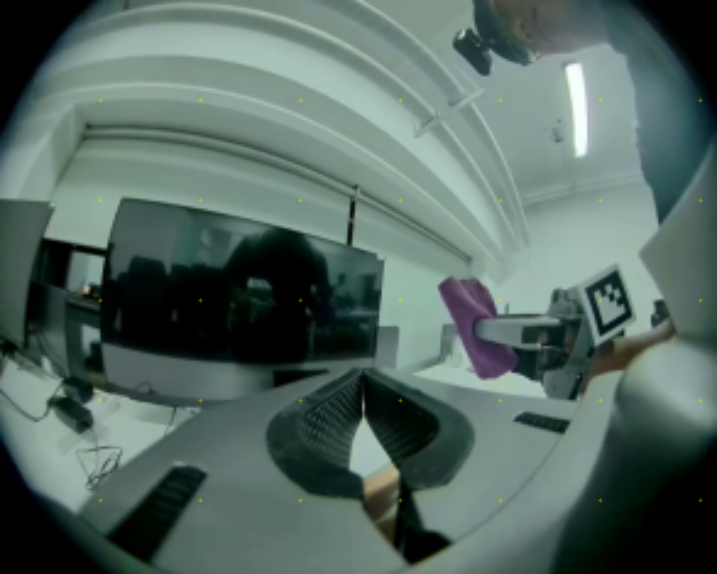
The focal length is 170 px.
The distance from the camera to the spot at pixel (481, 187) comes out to 1038 mm.
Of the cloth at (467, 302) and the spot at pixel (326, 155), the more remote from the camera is the spot at pixel (326, 155).
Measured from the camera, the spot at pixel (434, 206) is 1104 mm away.
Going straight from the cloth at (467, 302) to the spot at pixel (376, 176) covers 906 mm.
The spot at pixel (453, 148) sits 769 mm from the camera.
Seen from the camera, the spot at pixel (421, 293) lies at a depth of 1259 mm.
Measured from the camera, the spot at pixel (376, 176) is 841 mm away.
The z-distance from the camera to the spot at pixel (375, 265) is 427 mm.
